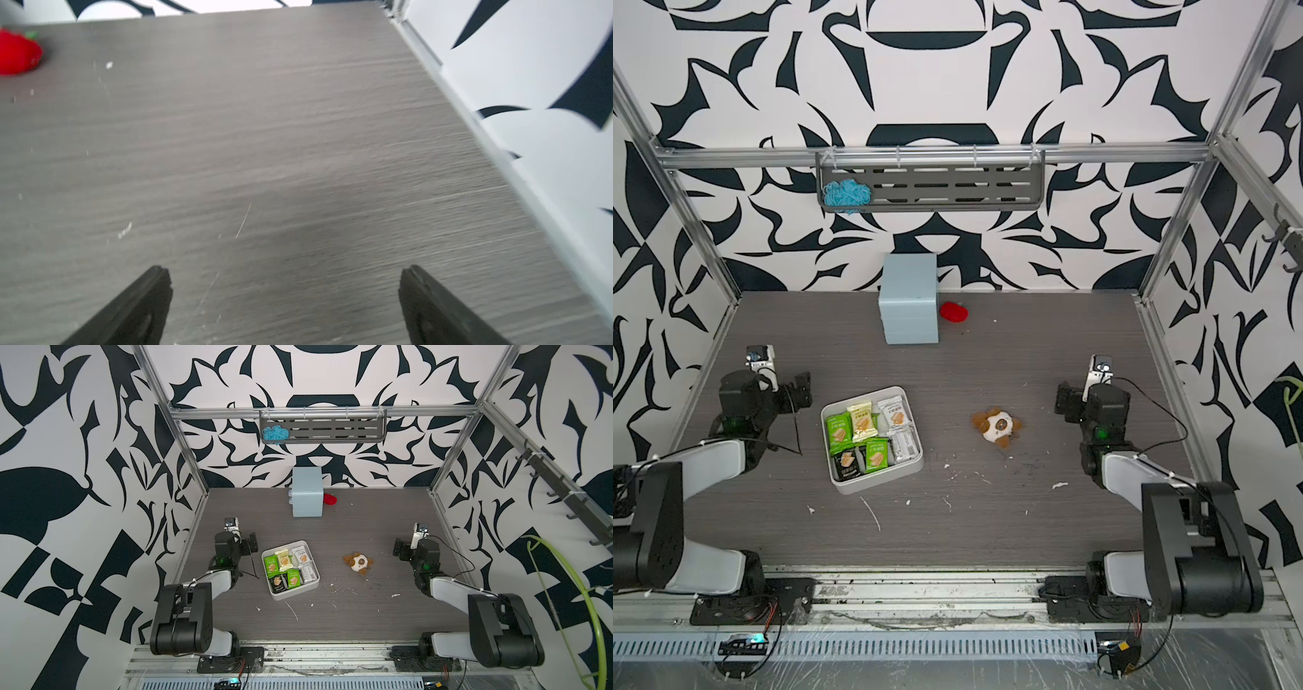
Would you say the red strawberry-shaped toy located at (1, 49) is less than 70 cm from the gripper's fingertips?
Answer: yep
